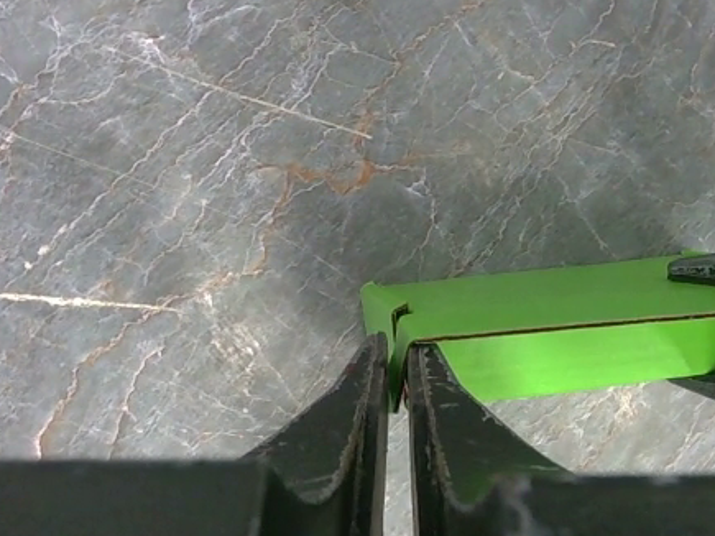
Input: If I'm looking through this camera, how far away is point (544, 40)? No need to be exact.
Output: Depth: 23 cm.
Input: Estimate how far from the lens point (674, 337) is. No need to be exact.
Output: About 16 cm.
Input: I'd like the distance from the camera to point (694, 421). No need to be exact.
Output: 25 cm from the camera.
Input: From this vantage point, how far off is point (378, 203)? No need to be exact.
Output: Looks like 23 cm.
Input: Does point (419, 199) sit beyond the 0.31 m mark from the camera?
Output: No.
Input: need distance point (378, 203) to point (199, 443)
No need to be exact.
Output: Around 11 cm.
